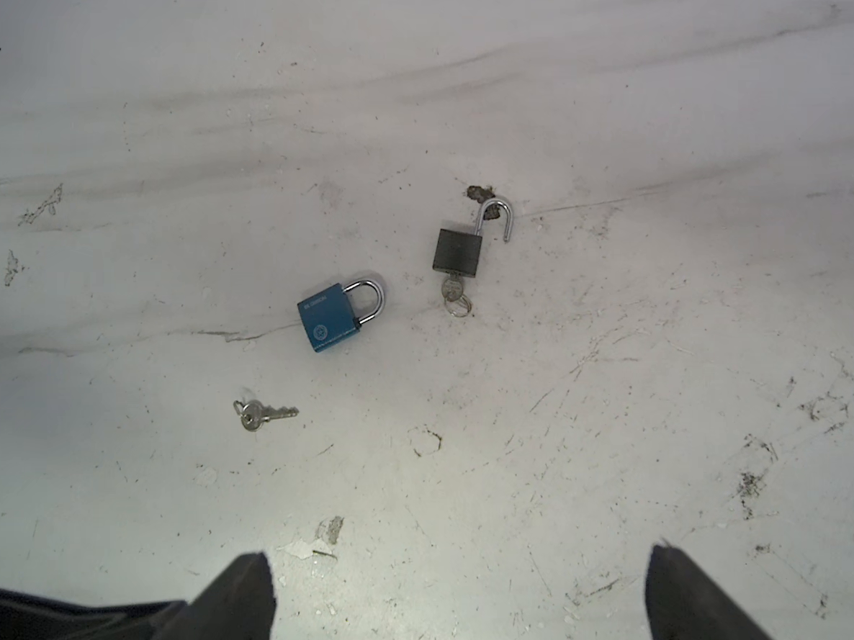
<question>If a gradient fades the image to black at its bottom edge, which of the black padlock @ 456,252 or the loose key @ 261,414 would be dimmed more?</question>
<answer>the loose key</answer>
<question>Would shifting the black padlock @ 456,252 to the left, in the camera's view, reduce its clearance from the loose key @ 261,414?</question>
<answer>yes</answer>
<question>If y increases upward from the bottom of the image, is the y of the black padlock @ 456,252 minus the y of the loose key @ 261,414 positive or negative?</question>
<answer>positive</answer>
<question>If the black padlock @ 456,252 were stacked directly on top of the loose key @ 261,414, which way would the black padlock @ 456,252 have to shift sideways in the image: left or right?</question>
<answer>left</answer>
